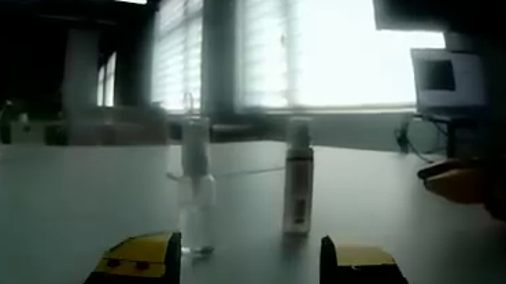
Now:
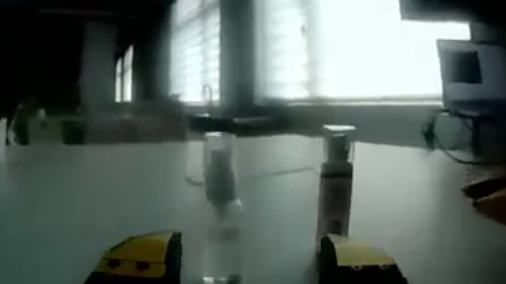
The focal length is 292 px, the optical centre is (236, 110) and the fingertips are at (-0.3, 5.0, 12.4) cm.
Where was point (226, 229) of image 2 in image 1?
[200, 204]
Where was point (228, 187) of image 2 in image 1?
[201, 163]
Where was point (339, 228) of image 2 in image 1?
[303, 206]
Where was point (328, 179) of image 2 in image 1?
[293, 162]
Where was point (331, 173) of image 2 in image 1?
[295, 157]
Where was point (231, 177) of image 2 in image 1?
[204, 154]
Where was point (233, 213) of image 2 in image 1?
[206, 188]
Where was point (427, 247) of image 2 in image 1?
[402, 239]
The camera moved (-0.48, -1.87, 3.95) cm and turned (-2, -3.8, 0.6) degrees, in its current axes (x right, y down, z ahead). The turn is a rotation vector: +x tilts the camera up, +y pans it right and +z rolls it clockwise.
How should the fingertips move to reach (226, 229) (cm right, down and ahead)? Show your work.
Match in image 1: (200, 204)
Lens distortion: too large to triangulate
Estimated depth ~ 20.4 cm
Right of the camera ~ -0.7 cm
Down from the camera ~ 8.9 cm
Offset = (right, down, depth) - fingertips = (-0.7, 8.9, 20.4) - (-0.3, 5.0, 12.4) = (-0.4, 3.9, 8.0) cm
Between the fingers? no
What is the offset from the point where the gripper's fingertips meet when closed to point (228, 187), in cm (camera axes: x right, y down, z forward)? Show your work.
Match in image 1: (201, 163)
Lens distortion: small
Corrected for the turn = (201, 163) rotated by (2, 3.8, -0.6) degrees = (221, 153)
Shift in y = 153 - 187 = -34 px
Pixels from centre = 153 - 110 = 43 px
Depth = (focal length * move down - pixels from centre * move ahead) / shift = (292 * (-1.87) - 43 * 3.95) / (-34) = (-546.04 - 169.85) / (-34) = -715.89 / (-34) = 21.1 cm
Right of the camera = (x - centre x) * depth / focal length = (228 - 236) * 21.1 / 292 = -0.6 cm
Down from the camera = (y - centre y) * depth / focal length = (187 - 110) * 21.1 / 292 = 5.6 cm
Offset = (right, down, depth) - fingertips = (-0.6, 5.6, 21.1) - (-0.3, 5.0, 12.4) = (-0.3, 0.6, 8.7) cm
Between the fingers? no
